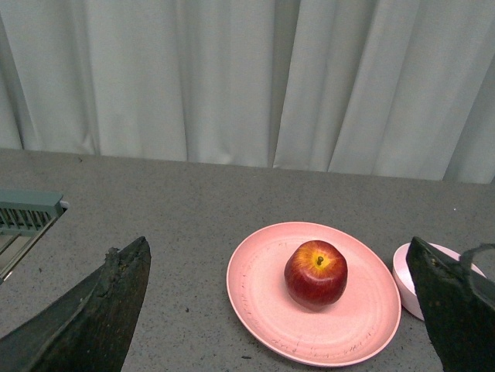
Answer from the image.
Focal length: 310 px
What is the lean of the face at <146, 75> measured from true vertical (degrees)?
4 degrees
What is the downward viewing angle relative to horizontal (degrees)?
32 degrees
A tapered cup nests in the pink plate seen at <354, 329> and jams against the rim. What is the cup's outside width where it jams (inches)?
9 inches
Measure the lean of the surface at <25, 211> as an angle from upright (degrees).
3 degrees
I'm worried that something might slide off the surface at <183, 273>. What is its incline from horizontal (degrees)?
0 degrees
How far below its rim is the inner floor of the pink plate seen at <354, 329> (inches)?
1 inch
